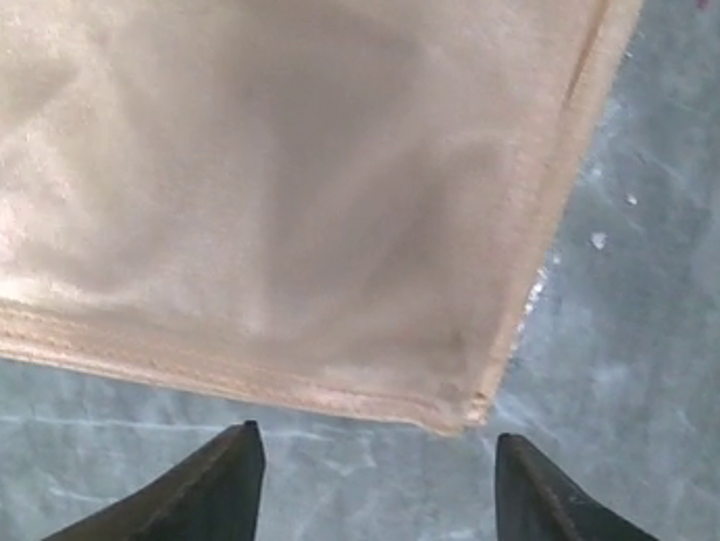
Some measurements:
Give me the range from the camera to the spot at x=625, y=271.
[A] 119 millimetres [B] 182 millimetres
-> [B]
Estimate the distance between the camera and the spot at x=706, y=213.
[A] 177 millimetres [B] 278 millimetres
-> [A]
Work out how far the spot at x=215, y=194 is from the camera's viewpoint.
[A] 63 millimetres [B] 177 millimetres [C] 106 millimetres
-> [B]
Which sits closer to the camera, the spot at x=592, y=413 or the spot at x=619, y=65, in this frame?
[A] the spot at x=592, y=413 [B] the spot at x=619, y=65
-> [B]
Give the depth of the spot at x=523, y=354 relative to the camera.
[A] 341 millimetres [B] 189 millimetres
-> [B]
